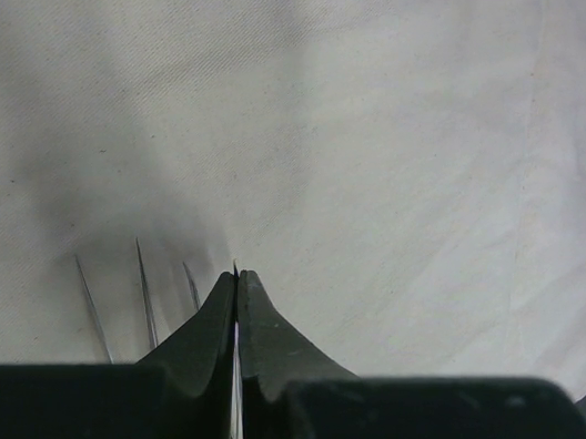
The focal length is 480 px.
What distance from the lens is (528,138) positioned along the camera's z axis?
23.5 centimetres

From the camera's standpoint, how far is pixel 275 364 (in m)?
0.077

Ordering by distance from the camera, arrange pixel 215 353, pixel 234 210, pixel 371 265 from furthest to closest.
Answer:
pixel 371 265 → pixel 234 210 → pixel 215 353

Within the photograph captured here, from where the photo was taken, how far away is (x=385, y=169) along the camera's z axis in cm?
18.7

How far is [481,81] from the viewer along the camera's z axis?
0.202 metres

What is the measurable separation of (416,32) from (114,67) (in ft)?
0.353

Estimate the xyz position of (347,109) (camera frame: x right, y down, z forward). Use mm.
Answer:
(18, -38, 167)

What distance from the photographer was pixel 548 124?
0.790 ft

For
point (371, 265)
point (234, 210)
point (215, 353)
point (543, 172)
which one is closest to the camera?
point (215, 353)

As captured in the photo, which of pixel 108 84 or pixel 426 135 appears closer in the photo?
pixel 108 84

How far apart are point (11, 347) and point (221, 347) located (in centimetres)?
7.6

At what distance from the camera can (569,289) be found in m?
0.317

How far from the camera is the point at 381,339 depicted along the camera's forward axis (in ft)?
0.728

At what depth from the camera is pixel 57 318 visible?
0.129 m

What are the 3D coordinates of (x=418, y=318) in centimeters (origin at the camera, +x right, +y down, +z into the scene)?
(5.8, 4.7, 23.3)

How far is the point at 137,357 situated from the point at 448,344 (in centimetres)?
16.9

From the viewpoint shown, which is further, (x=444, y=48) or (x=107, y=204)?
(x=444, y=48)

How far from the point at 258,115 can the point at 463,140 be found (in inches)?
4.00

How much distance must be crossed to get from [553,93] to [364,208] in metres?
0.116

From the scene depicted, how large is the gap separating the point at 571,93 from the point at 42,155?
0.237m

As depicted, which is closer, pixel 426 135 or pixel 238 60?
pixel 238 60

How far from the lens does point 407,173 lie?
0.195 metres

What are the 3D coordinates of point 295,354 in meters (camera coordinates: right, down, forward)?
(0.000, 0.023, 0.083)
